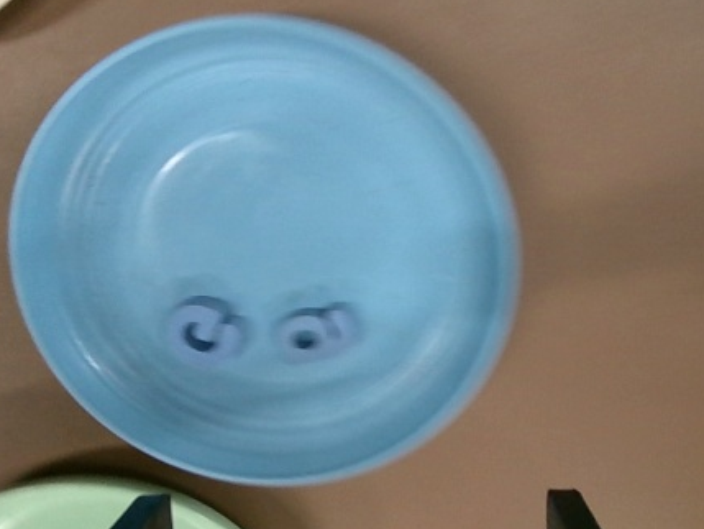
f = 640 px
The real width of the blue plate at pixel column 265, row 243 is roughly 20 cm.
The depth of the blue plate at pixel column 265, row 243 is 27 cm.
